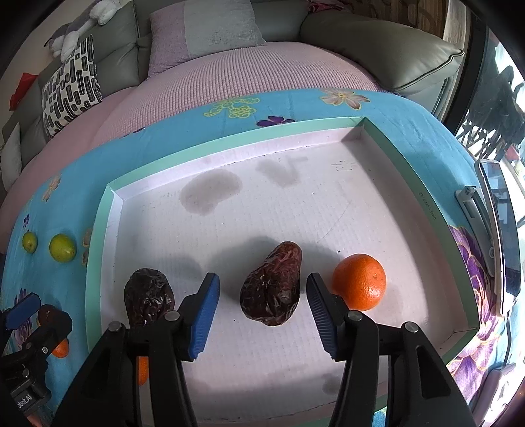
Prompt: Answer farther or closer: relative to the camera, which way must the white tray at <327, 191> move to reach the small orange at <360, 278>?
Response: closer

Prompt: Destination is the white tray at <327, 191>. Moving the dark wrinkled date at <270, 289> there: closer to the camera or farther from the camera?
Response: farther

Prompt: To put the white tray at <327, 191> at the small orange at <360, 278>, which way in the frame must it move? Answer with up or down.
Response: down

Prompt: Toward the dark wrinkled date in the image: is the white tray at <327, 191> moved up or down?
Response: down

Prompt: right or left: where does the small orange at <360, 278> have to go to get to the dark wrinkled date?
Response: left

